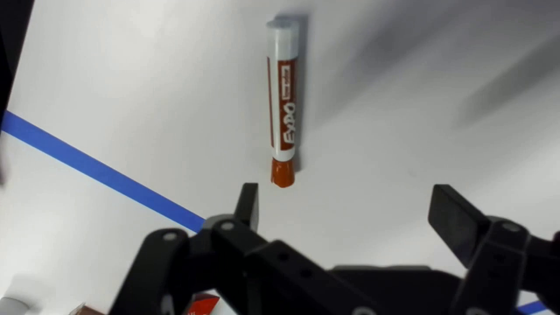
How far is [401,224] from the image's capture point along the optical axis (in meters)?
0.28

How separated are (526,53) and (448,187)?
0.10 metres

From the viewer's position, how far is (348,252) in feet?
1.04

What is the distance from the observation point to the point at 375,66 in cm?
19.6

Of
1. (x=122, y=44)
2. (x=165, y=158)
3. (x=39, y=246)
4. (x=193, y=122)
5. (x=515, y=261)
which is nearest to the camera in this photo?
(x=515, y=261)

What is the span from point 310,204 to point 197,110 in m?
0.12

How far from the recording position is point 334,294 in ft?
0.24

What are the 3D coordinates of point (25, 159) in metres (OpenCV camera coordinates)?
(-0.217, 0.000, 0.271)

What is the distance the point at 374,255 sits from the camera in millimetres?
316

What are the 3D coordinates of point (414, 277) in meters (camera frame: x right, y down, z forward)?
(0.038, 0.034, 0.092)

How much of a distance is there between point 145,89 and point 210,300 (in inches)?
11.10

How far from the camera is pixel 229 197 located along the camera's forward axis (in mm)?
282

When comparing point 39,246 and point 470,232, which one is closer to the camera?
point 470,232

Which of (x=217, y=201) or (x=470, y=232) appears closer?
(x=470, y=232)

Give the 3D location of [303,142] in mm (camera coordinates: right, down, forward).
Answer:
(16, -12, 237)

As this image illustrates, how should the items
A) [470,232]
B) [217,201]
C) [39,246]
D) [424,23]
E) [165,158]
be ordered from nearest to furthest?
[470,232] → [424,23] → [165,158] → [217,201] → [39,246]

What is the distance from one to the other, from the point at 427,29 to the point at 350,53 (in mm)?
43

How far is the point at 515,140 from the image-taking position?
0.22 m

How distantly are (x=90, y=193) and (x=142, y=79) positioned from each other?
140 millimetres

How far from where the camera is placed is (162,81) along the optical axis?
0.705 ft

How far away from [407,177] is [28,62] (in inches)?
11.01

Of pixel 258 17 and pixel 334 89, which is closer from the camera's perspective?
pixel 258 17

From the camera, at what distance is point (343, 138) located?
23.2 cm
